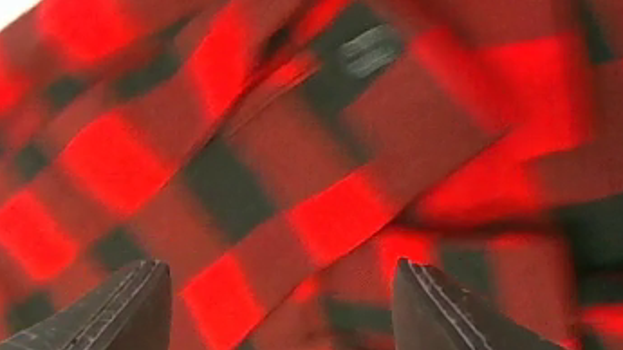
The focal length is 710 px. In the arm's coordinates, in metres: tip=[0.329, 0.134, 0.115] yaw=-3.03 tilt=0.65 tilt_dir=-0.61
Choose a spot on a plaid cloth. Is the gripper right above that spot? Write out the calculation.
Plaid cloth: at (448, 27)
Going straight down, the gripper lands at: (427, 115)
Offset right in the image ≈ 0.003 m
Offset up in the image ≈ 0.028 m
Image right, in the arm's axes = (cos(yaw), sin(yaw)) = (cos(-3.03), sin(-3.03)) = (-0.994, -0.111)
Image up, in the arm's axes = (-sin(yaw), cos(yaw)) = (0.111, -0.994)
Move = offset right × image right + offset up × image up = 0.003 × (-0.994, -0.111) + 0.028 × (0.111, -0.994) = (0.000, -0.028) m
Goal = tip + move = (0.329, 0.134) + (0.000, -0.028) = (0.329, 0.106) m
Distance to move = √(0.000² + (-0.028)²) = 0.028 m
Lined up (within 0.02 m)? 0.028 ≥ 0.02, so no
